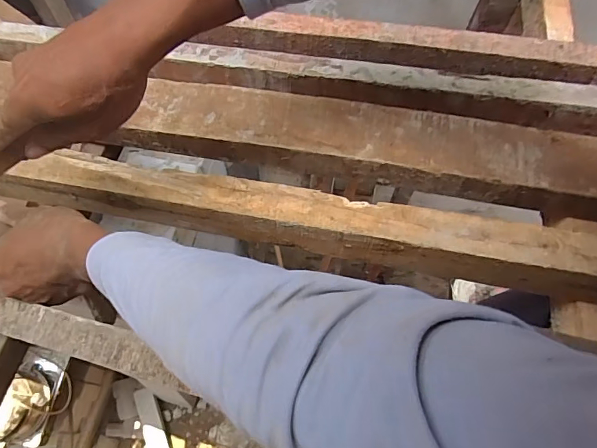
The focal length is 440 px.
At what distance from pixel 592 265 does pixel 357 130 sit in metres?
0.25

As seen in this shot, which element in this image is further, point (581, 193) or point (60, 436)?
point (60, 436)

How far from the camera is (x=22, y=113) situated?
293 millimetres

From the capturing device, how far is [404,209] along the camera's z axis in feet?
1.40

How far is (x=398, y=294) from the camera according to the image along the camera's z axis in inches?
7.63

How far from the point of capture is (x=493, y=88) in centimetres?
50.5

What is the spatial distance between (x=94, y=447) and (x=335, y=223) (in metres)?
2.38

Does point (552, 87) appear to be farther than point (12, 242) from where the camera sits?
Yes

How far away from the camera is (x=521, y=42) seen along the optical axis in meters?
0.53

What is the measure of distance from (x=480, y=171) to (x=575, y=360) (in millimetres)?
336

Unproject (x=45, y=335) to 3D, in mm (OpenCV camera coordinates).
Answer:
(-227, 100, 377)

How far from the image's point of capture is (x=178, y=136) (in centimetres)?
49.2

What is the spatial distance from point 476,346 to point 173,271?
17.2cm

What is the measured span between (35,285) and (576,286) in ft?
1.60

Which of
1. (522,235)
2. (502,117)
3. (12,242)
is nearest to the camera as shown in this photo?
(12,242)

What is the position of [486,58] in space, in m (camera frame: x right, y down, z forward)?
(0.214, -0.190, 0.525)

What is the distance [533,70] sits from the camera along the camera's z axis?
20.43 inches

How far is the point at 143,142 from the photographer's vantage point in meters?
0.51

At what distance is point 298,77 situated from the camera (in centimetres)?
52.3

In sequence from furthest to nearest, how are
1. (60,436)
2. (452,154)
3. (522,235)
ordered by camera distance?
(60,436) → (452,154) → (522,235)

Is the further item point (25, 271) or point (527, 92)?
point (527, 92)

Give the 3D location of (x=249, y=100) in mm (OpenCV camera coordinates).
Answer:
(-58, -142, 503)

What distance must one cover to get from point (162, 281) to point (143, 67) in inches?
5.88
